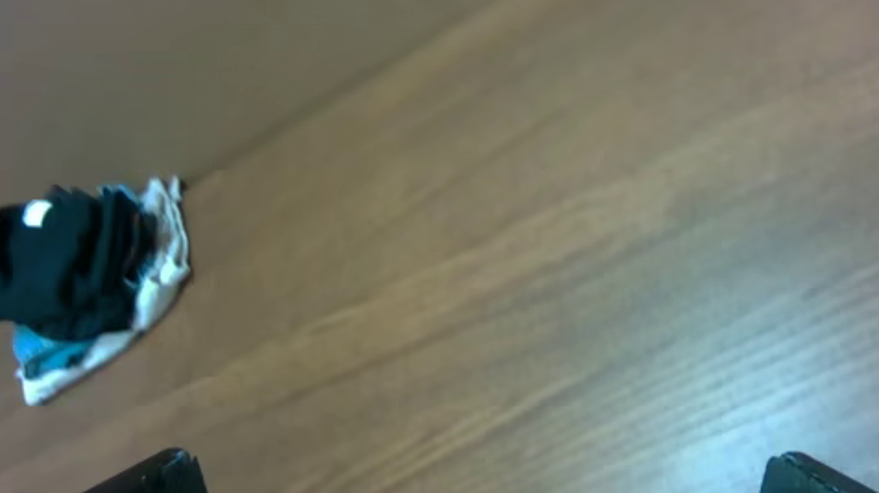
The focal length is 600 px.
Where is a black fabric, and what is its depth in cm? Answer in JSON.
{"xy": [45, 283], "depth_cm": 71.8}
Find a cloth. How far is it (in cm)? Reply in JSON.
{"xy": [163, 274], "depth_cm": 78.4}
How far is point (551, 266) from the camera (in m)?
0.523
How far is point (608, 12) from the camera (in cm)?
65.4
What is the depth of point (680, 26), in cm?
58.9
